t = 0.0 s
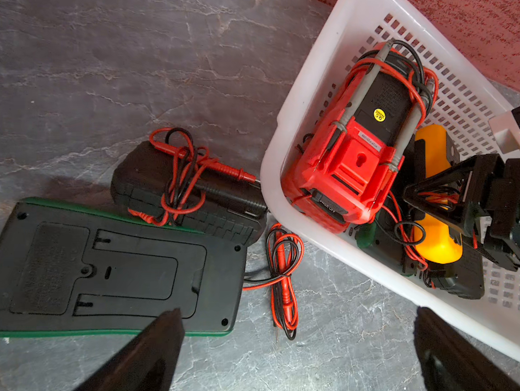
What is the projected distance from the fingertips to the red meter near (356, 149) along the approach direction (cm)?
Something like 13.3 cm.
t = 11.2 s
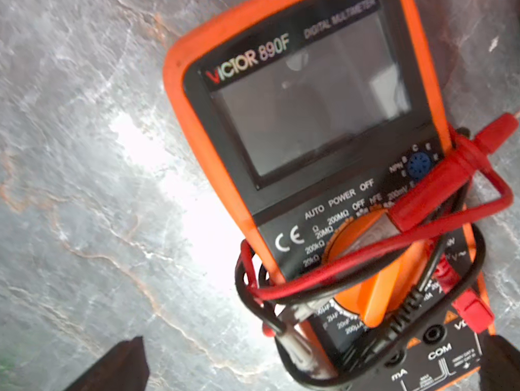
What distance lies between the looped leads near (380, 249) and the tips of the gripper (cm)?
approx 3.8 cm
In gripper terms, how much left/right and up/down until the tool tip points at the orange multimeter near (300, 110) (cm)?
You'd go 0.3 cm left and 4.9 cm up.
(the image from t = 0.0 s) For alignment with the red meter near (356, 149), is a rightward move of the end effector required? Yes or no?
yes
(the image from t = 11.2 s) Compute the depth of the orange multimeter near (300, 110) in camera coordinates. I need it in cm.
I'd say 11.6 cm.
